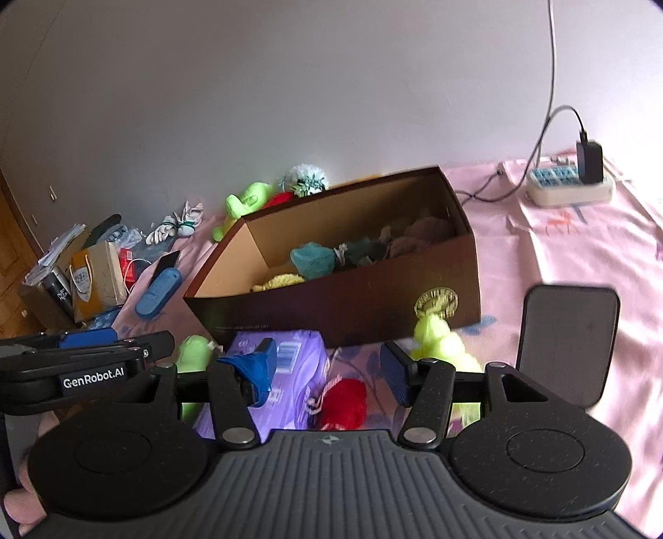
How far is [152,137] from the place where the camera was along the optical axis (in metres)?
0.797

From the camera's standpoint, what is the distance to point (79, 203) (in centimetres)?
110.1

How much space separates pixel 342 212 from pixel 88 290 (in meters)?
0.772

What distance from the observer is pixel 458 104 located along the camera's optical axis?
0.559m

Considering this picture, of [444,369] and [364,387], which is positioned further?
[364,387]

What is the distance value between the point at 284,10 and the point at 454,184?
549 mm

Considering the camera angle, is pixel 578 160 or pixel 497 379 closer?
pixel 497 379

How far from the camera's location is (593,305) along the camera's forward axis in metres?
0.140

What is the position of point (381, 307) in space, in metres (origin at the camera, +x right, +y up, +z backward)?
(0.048, -0.035, -0.292)

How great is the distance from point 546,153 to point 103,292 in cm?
120.1

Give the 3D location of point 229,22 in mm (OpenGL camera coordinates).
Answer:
(-247, 603, -541)

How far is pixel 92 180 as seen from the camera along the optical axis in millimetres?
983

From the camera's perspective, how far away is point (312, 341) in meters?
0.294

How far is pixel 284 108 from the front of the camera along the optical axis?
2.186 ft

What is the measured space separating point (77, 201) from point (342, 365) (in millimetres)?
1529

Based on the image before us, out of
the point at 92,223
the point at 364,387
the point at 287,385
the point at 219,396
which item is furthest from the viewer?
the point at 92,223

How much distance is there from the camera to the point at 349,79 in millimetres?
589

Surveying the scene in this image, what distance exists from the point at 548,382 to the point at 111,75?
1.247m

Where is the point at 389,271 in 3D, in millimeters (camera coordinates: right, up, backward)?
(50, -1, -263)

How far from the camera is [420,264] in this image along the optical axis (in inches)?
10.16

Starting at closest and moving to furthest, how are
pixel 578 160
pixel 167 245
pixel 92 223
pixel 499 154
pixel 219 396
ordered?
1. pixel 219 396
2. pixel 578 160
3. pixel 499 154
4. pixel 167 245
5. pixel 92 223

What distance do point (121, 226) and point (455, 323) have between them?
3.515 feet
